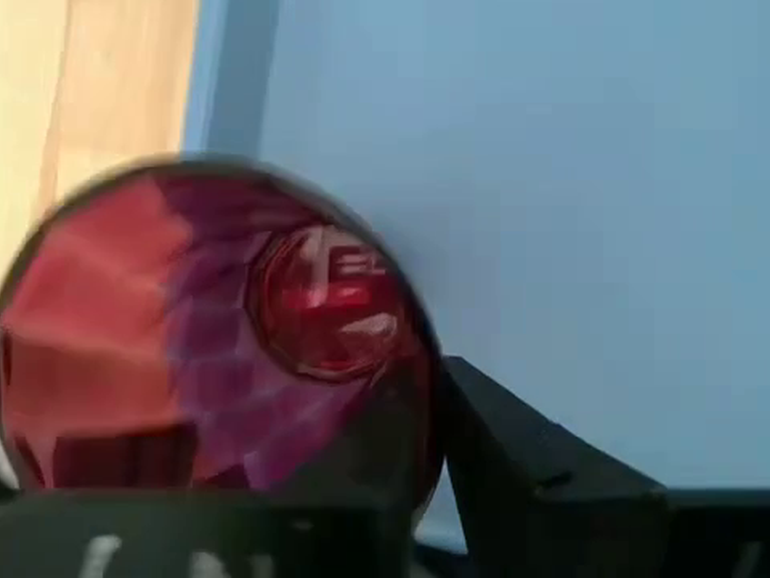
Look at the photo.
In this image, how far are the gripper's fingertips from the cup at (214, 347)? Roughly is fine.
2 in
